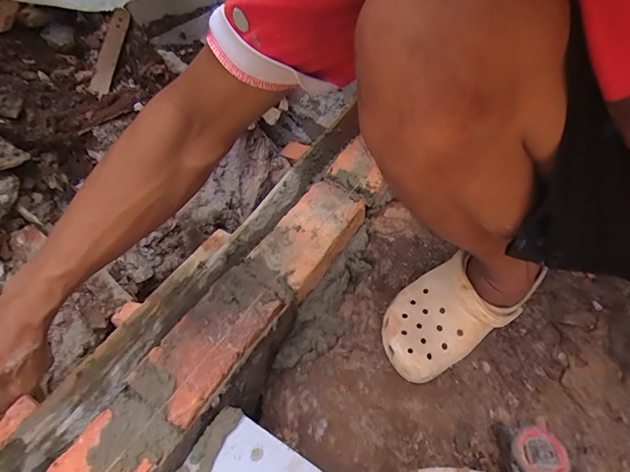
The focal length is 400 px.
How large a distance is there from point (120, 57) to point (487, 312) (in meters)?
0.738

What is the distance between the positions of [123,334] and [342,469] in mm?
324

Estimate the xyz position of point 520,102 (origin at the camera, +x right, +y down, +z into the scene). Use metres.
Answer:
(0.106, -0.069, 0.204)

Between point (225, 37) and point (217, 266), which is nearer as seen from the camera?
point (225, 37)

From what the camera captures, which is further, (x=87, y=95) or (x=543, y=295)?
(x=87, y=95)

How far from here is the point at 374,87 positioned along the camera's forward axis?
20.6cm

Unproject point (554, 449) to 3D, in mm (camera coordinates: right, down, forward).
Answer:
(255, 227, 422)

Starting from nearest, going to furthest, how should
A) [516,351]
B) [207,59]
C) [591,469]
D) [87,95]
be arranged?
[207,59] → [591,469] → [516,351] → [87,95]

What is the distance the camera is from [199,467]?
440mm

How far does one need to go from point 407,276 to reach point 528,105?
40.7 centimetres

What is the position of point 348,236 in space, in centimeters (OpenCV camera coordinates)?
(5.2, 0.2, 61.6)

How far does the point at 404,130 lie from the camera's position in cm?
20.6

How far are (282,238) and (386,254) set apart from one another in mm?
163

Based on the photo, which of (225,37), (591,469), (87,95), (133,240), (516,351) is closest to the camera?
(225,37)

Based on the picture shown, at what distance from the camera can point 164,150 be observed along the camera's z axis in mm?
346

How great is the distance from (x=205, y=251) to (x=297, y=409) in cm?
25.8

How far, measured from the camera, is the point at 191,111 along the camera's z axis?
0.348m

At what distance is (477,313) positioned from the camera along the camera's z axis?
1.570ft

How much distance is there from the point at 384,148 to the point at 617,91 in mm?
127

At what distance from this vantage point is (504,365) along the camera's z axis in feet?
1.667

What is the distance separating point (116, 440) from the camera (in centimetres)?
44.0

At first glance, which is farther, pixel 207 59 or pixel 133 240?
pixel 133 240

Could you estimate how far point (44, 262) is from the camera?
34.8 cm
